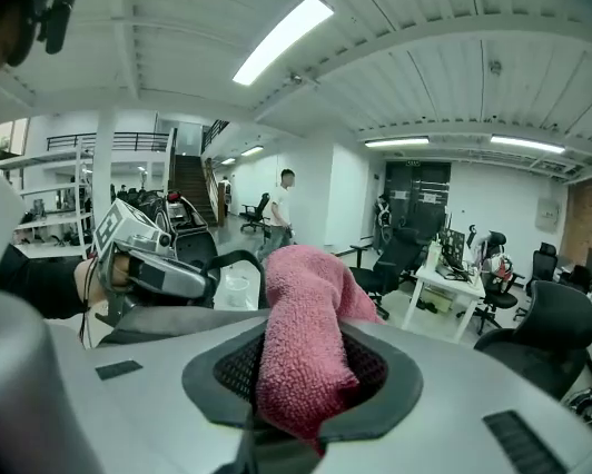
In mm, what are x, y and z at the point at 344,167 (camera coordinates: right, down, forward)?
(1040, -1504, 3381)

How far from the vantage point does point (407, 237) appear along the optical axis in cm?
184.8

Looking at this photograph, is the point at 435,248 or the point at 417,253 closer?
the point at 435,248

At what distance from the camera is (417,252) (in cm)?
169.7

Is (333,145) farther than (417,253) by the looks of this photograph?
Yes

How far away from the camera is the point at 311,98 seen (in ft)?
7.38

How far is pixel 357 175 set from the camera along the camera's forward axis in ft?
12.24

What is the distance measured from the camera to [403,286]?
8.285ft

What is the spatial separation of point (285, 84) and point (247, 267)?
3.07 m

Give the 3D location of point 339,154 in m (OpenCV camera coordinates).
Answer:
(0.908, -1.729, 3.212)

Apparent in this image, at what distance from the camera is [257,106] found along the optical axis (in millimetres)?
2611

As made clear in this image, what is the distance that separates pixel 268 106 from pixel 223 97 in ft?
2.75

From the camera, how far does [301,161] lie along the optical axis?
3.75m

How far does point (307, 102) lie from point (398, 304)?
3.50 meters

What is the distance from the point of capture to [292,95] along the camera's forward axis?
1.92 meters

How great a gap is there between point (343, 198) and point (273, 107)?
2273 mm

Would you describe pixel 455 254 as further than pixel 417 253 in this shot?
No

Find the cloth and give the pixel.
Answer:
(302,331)
